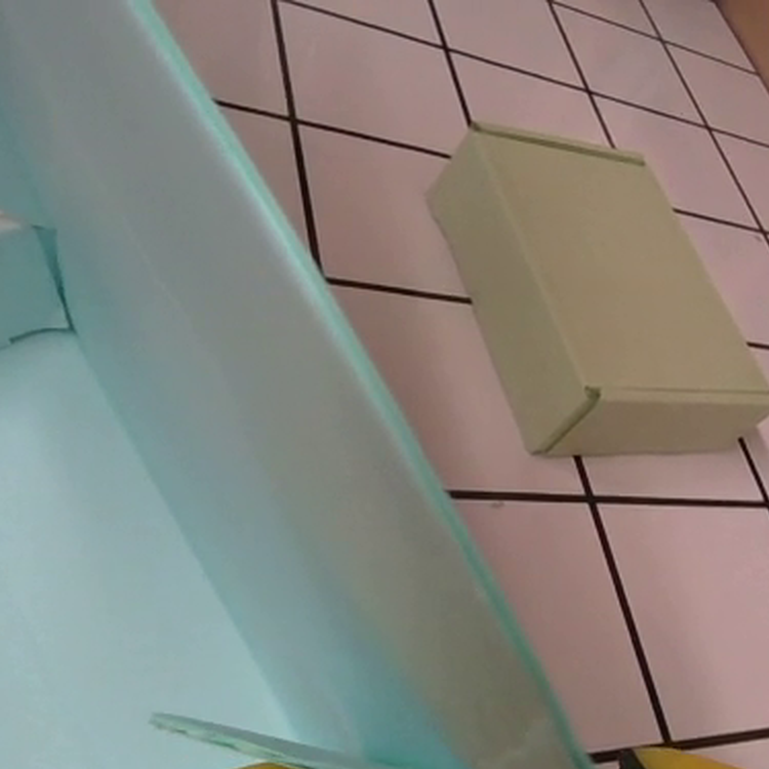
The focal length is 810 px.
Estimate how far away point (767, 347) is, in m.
0.44
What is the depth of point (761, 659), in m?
0.32
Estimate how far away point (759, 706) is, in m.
0.31
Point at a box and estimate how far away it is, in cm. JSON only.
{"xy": [622, 357], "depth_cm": 31.5}
